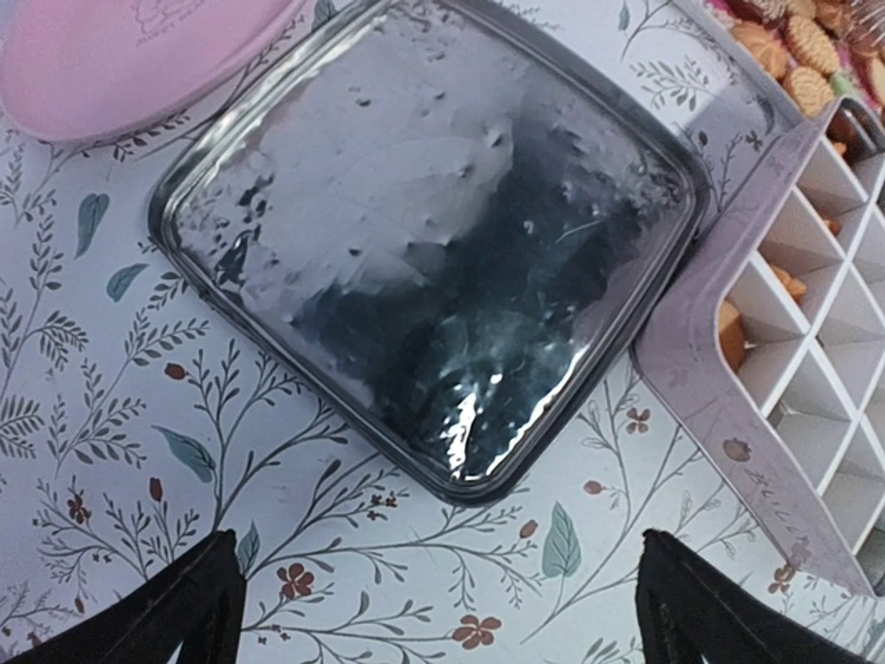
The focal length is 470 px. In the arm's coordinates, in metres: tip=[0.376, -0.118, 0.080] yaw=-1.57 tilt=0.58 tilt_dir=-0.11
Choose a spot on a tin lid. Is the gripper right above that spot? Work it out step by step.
Tin lid: pixel (434, 213)
Where the gripper would land: (426, 493)
Error right in the image: about 0.003 m
Error up in the image: about 0.106 m
Image right, in the arm's axes = (cos(yaw), sin(yaw)) = (cos(-1.57), sin(-1.57)) = (0.001, -1.000)
Image up, in the arm's axes = (-sin(yaw), cos(yaw)) = (1.000, 0.001)
Move = error right * image right + error up * image up = 0.003 * (0.001, -1.000) + 0.106 * (1.000, 0.001) = (0.106, -0.003) m
Goal = tip + move = (0.376, -0.118) + (0.106, -0.003) = (0.482, -0.121) m
Length of the move = sqrt(0.106^2 + (-0.003)^2) = 0.106 m
Lined up (within 0.02 m)? 0.106 >= 0.02, so no
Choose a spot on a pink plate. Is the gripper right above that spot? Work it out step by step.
Pink plate: pixel (93, 69)
Where the gripper would land: (426, 493)
Error right in the image: about -0.177 m
Error up in the image: about 0.195 m
Image right, in the arm's axes = (cos(yaw), sin(yaw)) = (cos(-1.57), sin(-1.57)) = (0.001, -1.000)
Image up, in the arm's axes = (-sin(yaw), cos(yaw)) = (1.000, 0.001)
Move = error right * image right + error up * image up = -0.177 * (0.001, -1.000) + 0.195 * (1.000, 0.001) = (0.195, 0.177) m
Goal = tip + move = (0.376, -0.118) + (0.195, 0.177) = (0.571, 0.059) m
Length of the move = sqrt(0.195^2 + 0.177^2) = 0.263 m
Lined up (within 0.02 m)? 0.263 >= 0.02, so no
